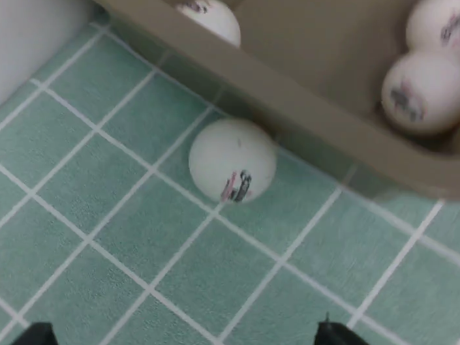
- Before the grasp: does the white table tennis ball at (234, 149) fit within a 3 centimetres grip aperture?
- Nope.
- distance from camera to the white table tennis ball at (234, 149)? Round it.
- Roughly 29 centimetres.
